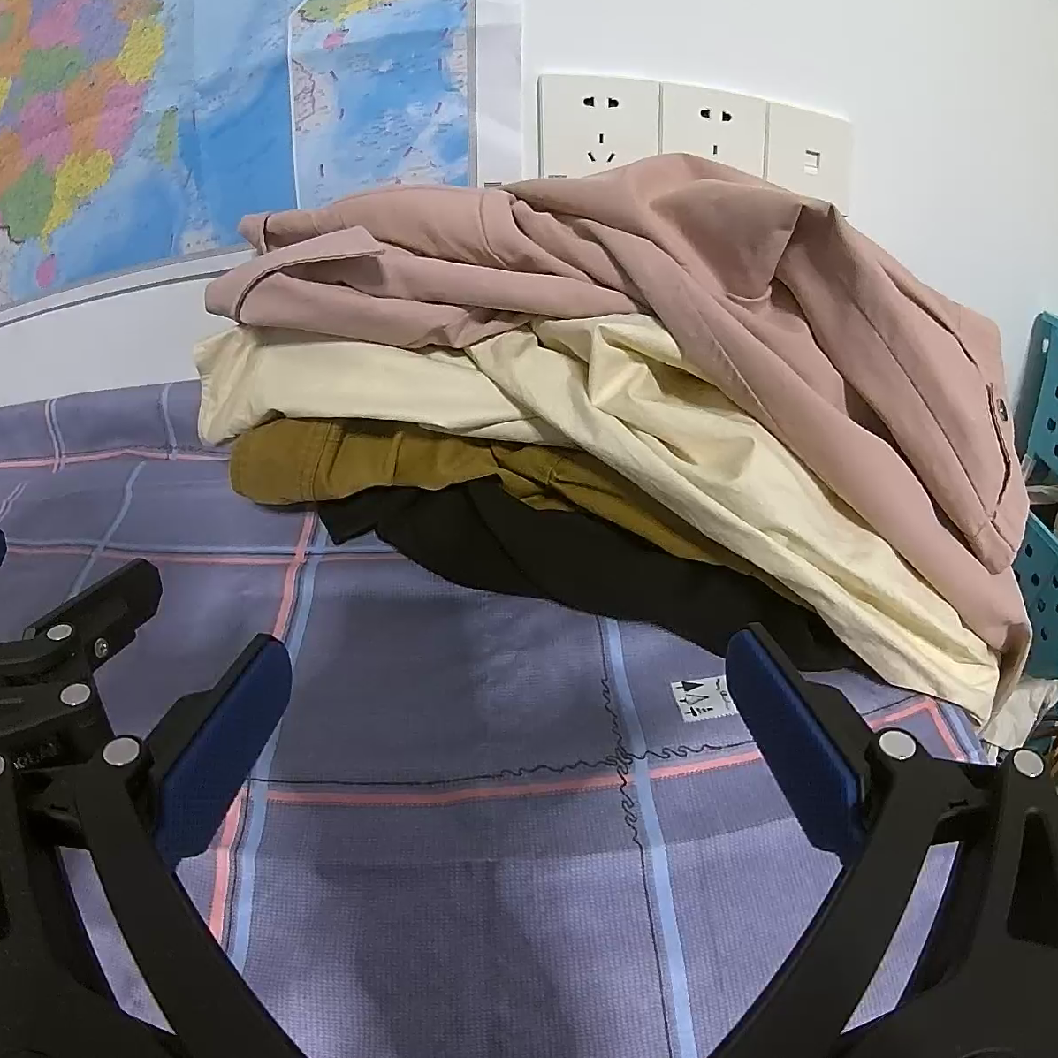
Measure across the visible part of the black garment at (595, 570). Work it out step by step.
Physical span ~ 4.5 cm
Opposite edges: (584, 611), (609, 522)
Apparent span = sqrt((609 - 584)**2 + (611 - 522)**2) = 92 px
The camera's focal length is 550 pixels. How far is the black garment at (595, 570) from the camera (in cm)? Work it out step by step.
Distance from the camera = focal length * physical span / apparent span = 550 * 4.5 / 92 = 26.9 cm
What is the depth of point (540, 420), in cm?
25.9
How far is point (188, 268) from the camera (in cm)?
39.2
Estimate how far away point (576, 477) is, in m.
0.256
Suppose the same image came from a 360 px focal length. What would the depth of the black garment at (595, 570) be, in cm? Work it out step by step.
Distance from the camera = focal length * physical span / apparent span = 360 * 4.5 / 92 = 17.6 cm
